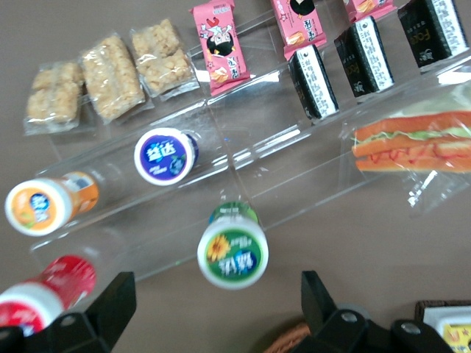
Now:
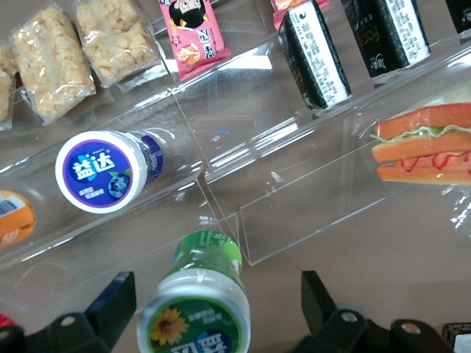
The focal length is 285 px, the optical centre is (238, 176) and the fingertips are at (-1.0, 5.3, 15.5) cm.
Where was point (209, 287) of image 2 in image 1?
[244, 223]
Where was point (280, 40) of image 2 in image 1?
[289, 67]
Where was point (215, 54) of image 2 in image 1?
[239, 75]
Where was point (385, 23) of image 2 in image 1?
[363, 61]
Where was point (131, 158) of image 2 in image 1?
[186, 147]
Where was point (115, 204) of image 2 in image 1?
[173, 178]
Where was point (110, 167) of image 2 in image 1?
[172, 152]
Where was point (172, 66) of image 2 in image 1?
[203, 82]
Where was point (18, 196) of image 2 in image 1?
[88, 177]
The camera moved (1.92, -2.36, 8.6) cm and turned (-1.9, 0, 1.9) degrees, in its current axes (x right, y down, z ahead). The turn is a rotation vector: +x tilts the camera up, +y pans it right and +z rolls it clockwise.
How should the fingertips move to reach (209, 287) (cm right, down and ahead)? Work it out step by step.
Same point in image 1: (244, 223)
Lens distortion: small
Without the rotation = (244, 223) rotated by (1.9, 0, -1.9) degrees = (245, 213)
Parallax in y = 213 − 287 = -74 px
Pixels from centre = 213 − 176 = 37 px
Depth = (focal length × move down − pixels from centre × move ahead) ÷ parallax = (285 × (-2.36) − 37 × 8.6) ÷ (-74) = (-672.6 − 318.2) ÷ (-74) = -990.8 ÷ (-74) = 13.4 cm
Right of the camera = (x − centre x) × depth ÷ focal length = (209 − 238) × 13.4 ÷ 285 = -1.4 cm
Down from the camera = (y − centre y) × depth ÷ focal length = (287 − 176) × 13.4 ÷ 285 = 5.2 cm
From the fingertips = (right, down, depth) − fingertips = (-1.4, 5.2, 13.4) − (-1.0, 5.3, 15.5) = (-0.4, -0.1, -2.1) cm
If I closed now, would that point be between the fingertips? yes
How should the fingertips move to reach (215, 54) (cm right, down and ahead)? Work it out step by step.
Same point in image 1: (239, 75)
Lens distortion: small
Without the rotation = (239, 75) rotated by (1.9, 0, -1.9) degrees = (235, 64)
Parallax in x = 235 − 215 = 20 px
Pixels from centre = 235 − 238 = -3 px
Depth = (focal length × move right − pixels from centre × move ahead) ÷ parallax = (285 × 1.92 − (-3) × 8.6) ÷ 20 = (547.2 − (-25.8)) ÷ 20 = 573 ÷ 20 = 28.6 cm
Right of the camera ≈ -2.4 cm
Down from the camera ≈ -12.5 cm
From the fingertips = (right, down, depth) − fingertips = (-2.4, -12.5, 28.6) − (-1.0, 5.3, 15.5) = (-1.4, -17.8, 13.1) cm
If I closed now, would that point be between the fingertips? no
